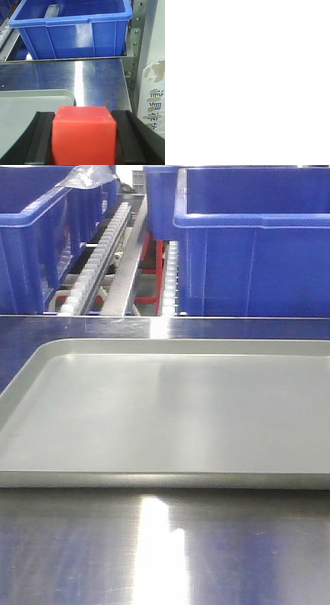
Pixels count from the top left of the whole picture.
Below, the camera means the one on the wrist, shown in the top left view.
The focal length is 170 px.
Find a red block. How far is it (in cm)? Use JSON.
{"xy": [83, 134], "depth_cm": 8.9}
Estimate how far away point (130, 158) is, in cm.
7.4
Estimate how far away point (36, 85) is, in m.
0.47
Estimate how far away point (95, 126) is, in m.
0.09
